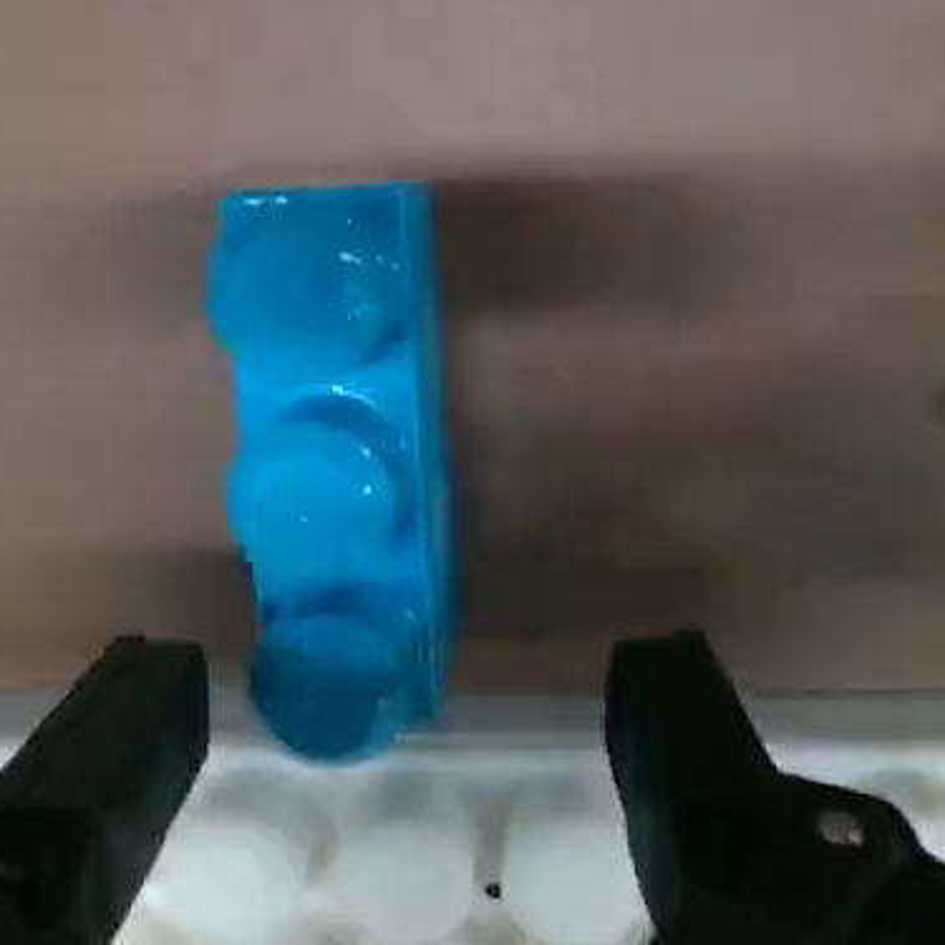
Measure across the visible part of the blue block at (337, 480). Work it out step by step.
True size ~ 8.8 cm
Edges: (313, 189), (361, 754)
Size in the image = sqrt((361 - 313)**2 + (754 - 189)**2) = 567 px
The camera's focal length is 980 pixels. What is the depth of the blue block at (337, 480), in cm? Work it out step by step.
Depth = focal length * true size / size in the image = 980 * 8.8 / 567 = 15.2 cm
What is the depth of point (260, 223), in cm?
14.5
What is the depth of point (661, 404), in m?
0.196
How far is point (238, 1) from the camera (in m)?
0.187
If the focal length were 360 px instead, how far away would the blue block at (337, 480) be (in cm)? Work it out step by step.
Depth = focal length * true size / size in the image = 360 * 8.8 / 567 = 5.6 cm
